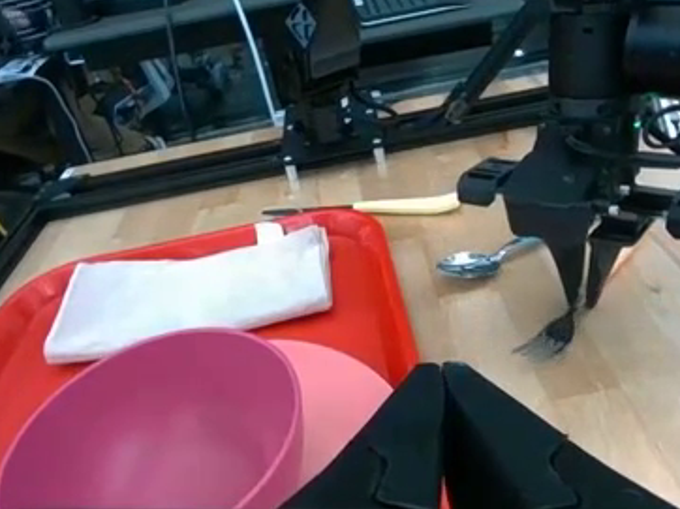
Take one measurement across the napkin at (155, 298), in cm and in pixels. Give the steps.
Actual span ≈ 23.5 cm
Opposite edges: (56, 320), (327, 260)
Span in the image = sqrt((327 - 56)^2 + (320 - 260)^2) = 278 px
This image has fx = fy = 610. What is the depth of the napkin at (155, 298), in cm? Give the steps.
Depth = focal length * actual span / span in the image = 610 * 23.5 / 278 = 51.6 cm
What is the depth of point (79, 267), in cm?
56.8
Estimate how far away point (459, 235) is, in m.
0.56
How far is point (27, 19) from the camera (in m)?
1.96
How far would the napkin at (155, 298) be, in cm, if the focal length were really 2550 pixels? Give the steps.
Depth = focal length * actual span / span in the image = 2550 * 23.5 / 278 = 215.6 cm
